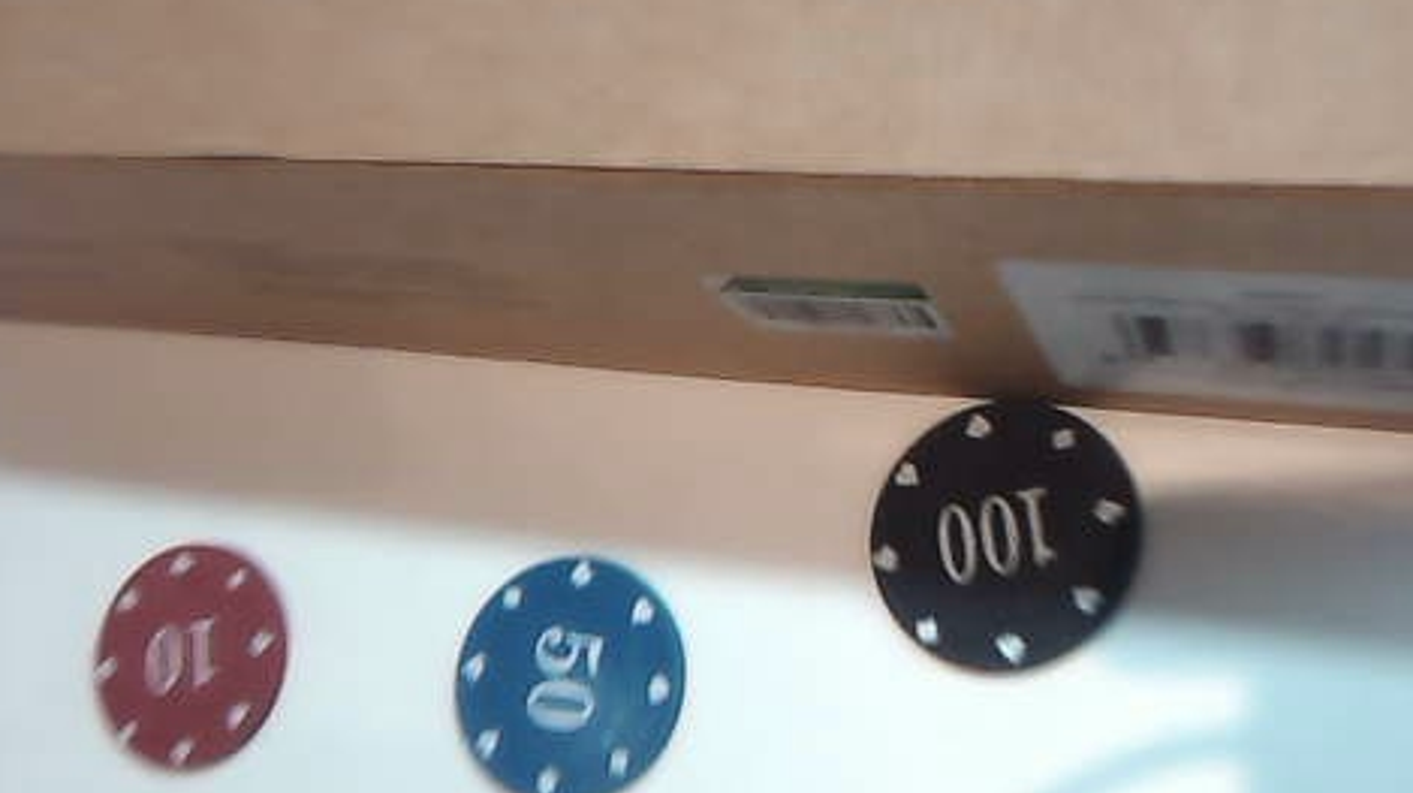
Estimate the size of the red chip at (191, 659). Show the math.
True size ≈ 3.8 cm
Edge pixels: (191, 544), (191, 770)
Size in the image = 770 - 544 = 226 px
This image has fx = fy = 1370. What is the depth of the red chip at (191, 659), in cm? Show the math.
Distance from the camera = focal length * true size / size in the image = 1370 * 3.8 / 226 = 23.0 cm
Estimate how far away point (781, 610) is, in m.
0.198
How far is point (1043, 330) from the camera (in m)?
0.159
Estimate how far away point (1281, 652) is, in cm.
17.5
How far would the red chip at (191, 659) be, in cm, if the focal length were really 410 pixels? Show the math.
Distance from the camera = focal length * true size / size in the image = 410 * 3.8 / 226 = 6.9 cm
